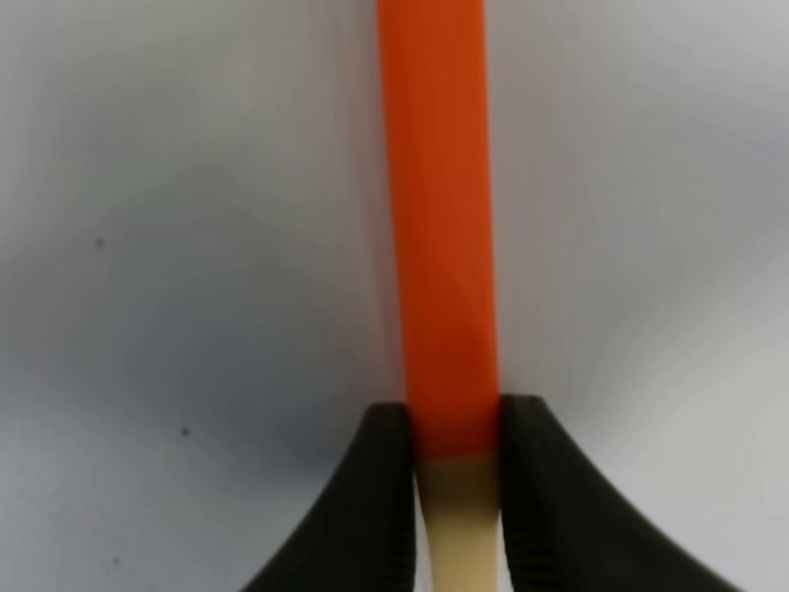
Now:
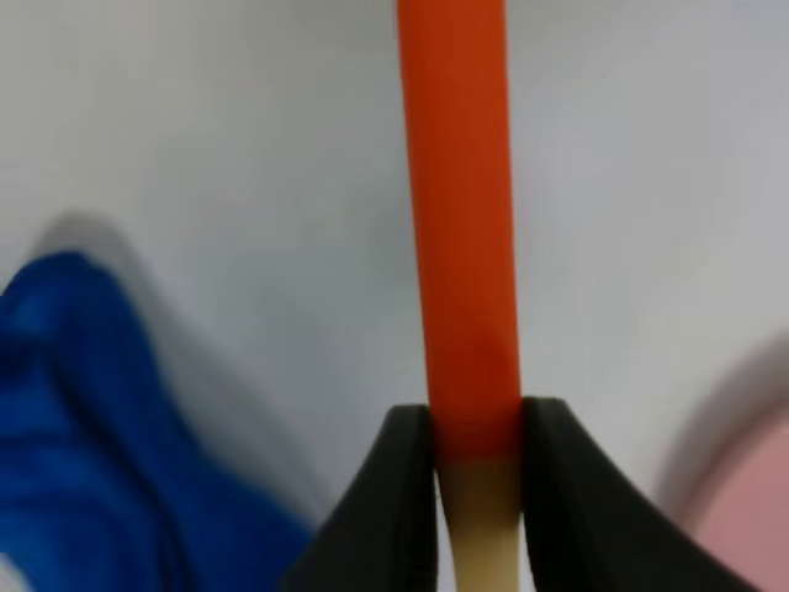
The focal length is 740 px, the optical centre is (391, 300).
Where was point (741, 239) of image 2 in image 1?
out of view
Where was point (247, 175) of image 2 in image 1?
[61, 188]
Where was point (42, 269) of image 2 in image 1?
out of view
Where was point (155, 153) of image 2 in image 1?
out of view
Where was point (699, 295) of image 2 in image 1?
out of view
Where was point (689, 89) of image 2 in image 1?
out of view
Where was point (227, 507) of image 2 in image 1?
out of view
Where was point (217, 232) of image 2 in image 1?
out of view
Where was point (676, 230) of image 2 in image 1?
out of view
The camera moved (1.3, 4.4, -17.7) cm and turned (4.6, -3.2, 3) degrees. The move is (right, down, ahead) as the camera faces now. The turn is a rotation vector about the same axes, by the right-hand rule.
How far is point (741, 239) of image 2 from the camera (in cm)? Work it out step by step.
Same point in image 1: out of view, so can't triangulate
Estimated depth ≈ 31.4 cm
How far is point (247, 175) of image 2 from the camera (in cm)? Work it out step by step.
Same point in image 1: (61, 188)
Lens distortion: small
Without the rotation = (61, 188) rotated by (-4.6, 3.2, -3) degrees = (108, 266)
Shift in x = 108 - 247 = -139 px
Pixels from centre = 108 - 391 = -283 px
Depth = (focal length * move right - pixels from centre * move ahead) / shift = (740 * 1.3 - (-283) * (-17.7)) / (-139) = (962 - 5009.1) / (-139) = -4047.1 / (-139) = 29.1 cm
